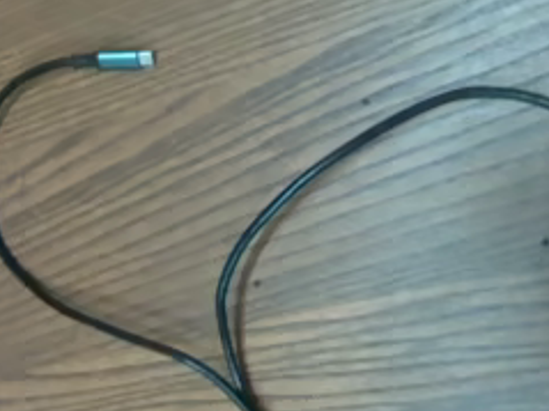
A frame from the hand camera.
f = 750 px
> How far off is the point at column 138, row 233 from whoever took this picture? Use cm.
It's roughly 40 centimeters from the lens.
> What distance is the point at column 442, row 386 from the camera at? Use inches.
That's 14 inches.
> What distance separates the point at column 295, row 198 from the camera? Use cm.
Somewhere near 36 centimeters.
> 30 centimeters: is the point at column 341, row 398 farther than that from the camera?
Yes
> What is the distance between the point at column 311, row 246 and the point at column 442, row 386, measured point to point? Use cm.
Just about 9 centimeters.
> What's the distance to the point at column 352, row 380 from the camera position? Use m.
I'd estimate 0.36 meters.
